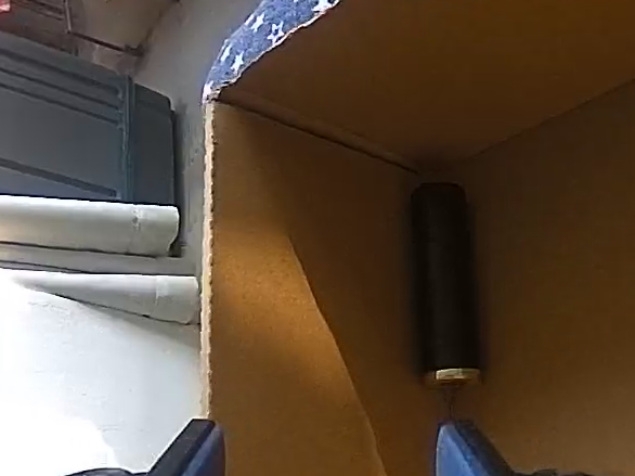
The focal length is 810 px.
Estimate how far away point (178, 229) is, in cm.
135.9
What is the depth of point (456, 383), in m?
0.307
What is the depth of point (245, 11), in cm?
159.1
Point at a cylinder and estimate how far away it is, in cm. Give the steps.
Position in the image: (444, 283)
Edges: (437, 184), (452, 384)
Size in the image = sqrt((452 - 437)^2 + (384 - 184)^2) = 201 px
Physical size ≈ 8.1 cm
Depth = focal length * physical size / size in the image = 810 * 8.1 / 201 = 32.6 cm
